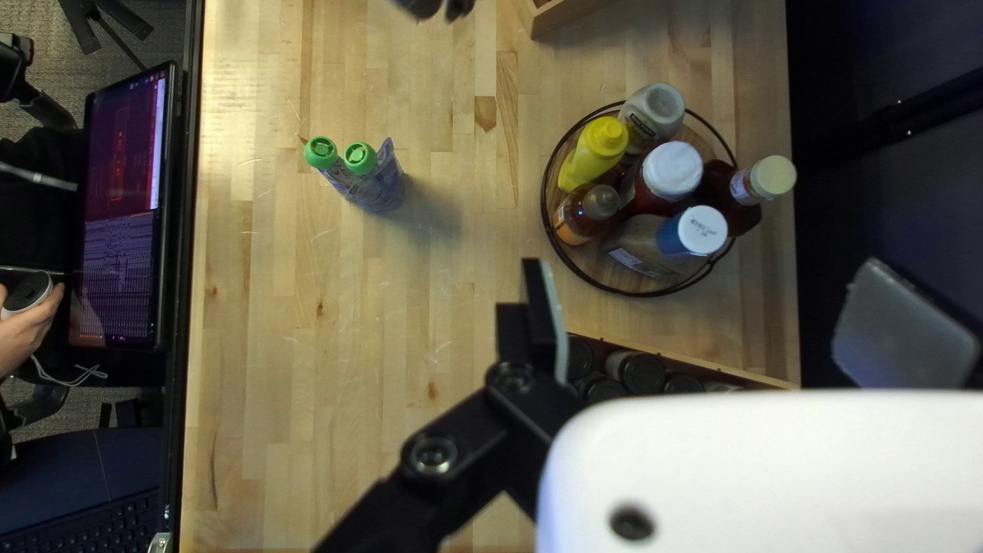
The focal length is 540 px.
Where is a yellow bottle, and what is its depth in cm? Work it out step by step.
Position in the image: (602, 141)
Opposite edges: (576, 146), (611, 167)
Size in pixels = sqrt((611 - 576)^2 + (167 - 146)^2) = 41 px
Actual size ≈ 4.1 cm
Distance = focal length * actual size / size in pixels = 540 * 4.1 / 41 = 54.0 cm
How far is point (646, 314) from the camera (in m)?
0.68
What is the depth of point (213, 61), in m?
0.70
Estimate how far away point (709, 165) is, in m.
0.54
